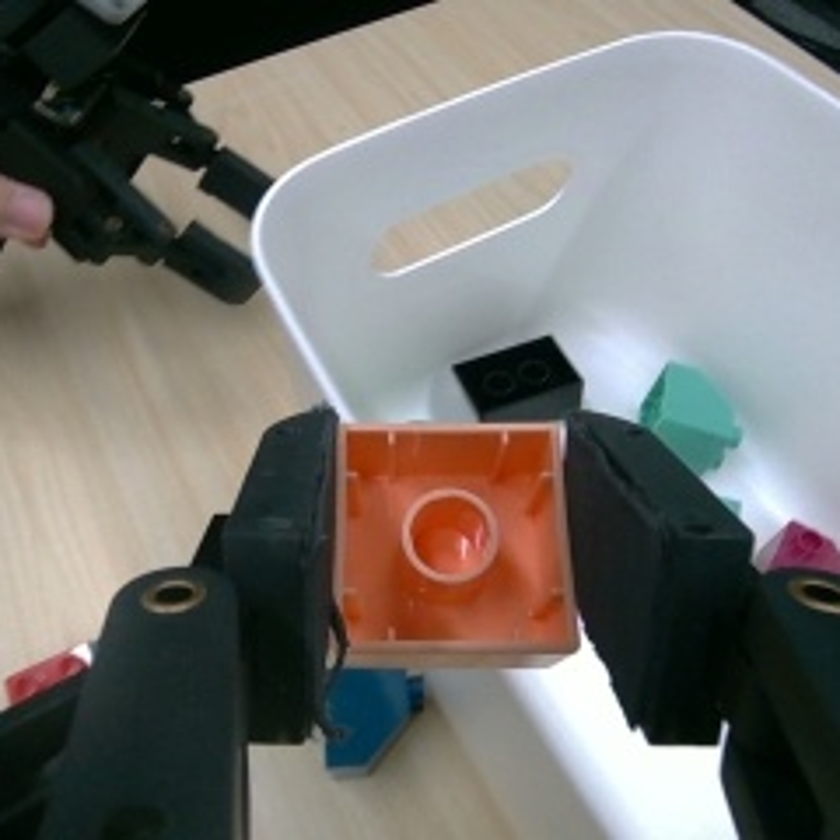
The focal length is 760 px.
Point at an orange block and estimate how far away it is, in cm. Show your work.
Position in the image: (453, 593)
Opposite edges: (458, 428), (458, 666)
Span in pixels = 666 - 428 = 238 px
Actual span: about 3.3 cm
Distance from the camera = focal length * actual span / span in pixels = 760 * 3.3 / 238 = 10.5 cm
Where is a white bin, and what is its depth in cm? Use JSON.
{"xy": [757, 246], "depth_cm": 27.3}
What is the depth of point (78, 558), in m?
0.313
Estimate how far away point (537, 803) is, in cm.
19.7
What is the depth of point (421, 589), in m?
0.099
